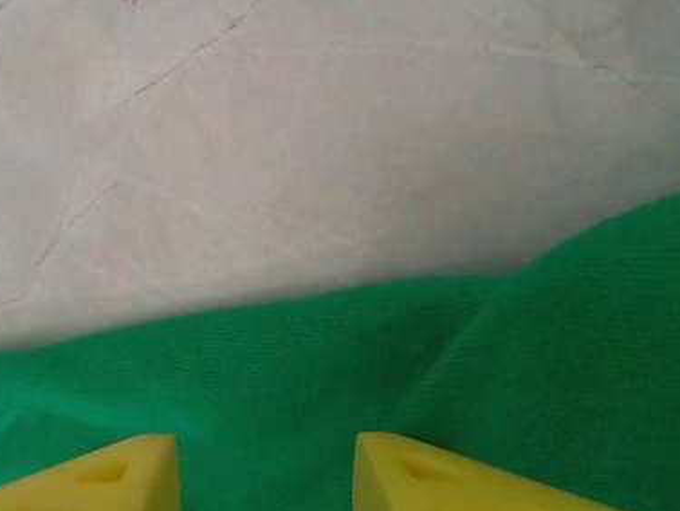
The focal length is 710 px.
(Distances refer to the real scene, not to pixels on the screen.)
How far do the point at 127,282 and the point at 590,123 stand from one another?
0.279ft

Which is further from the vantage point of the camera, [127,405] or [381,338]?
[127,405]

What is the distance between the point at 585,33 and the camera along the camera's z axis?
0.088 meters

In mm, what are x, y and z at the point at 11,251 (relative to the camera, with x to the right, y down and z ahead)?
(-69, -1, 143)

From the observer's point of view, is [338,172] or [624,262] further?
[338,172]

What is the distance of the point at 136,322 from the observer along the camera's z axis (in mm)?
134

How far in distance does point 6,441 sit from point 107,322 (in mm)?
43

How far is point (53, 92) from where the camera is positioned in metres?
0.124

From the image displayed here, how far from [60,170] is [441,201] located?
0.074 m

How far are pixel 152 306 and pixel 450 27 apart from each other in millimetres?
74

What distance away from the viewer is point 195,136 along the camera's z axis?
0.115 meters

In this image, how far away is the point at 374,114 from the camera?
0.102 m

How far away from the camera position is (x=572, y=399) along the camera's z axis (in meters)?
0.092

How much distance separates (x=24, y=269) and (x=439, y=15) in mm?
100

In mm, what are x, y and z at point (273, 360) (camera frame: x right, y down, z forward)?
(-11, 17, 115)

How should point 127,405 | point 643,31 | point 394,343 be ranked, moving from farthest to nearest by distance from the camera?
point 127,405, point 394,343, point 643,31

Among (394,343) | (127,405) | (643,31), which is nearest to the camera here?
(643,31)

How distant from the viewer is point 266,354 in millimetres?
115

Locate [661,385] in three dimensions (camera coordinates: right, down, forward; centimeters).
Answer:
(3.7, 1.5, 8.8)

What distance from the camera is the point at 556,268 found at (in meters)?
0.090

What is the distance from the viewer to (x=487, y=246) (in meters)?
0.102

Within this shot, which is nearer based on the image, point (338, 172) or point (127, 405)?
point (338, 172)

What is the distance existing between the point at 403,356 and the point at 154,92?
2.31 inches
